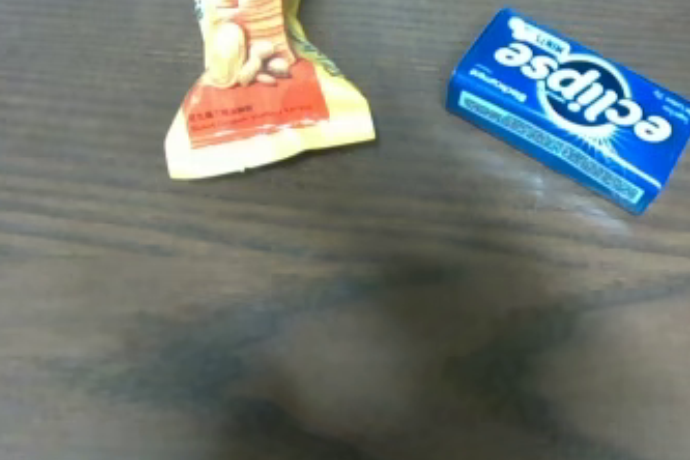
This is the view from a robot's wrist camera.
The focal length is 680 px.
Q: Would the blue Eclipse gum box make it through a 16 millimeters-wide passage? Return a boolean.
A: False
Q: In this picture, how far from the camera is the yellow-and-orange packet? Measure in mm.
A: 210 millimeters from the camera.
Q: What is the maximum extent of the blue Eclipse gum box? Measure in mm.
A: Maybe 76 millimeters.
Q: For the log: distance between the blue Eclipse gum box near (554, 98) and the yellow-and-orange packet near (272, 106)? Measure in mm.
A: Roughly 89 millimeters in a straight line.
